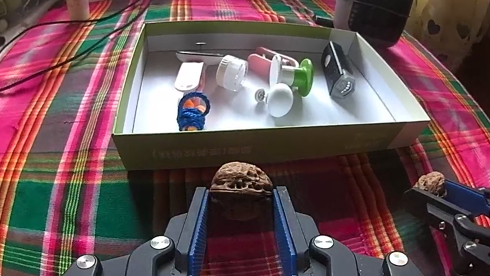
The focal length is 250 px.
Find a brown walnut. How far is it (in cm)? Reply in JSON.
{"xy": [241, 186], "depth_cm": 11.4}
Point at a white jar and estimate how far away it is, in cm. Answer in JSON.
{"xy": [232, 71], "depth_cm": 19.6}
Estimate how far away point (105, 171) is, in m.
0.149
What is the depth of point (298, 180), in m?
0.163
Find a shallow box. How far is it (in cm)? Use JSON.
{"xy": [265, 145], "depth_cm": 15.1}
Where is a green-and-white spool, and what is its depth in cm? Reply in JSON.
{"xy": [296, 76], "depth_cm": 20.1}
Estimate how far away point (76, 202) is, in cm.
13.1
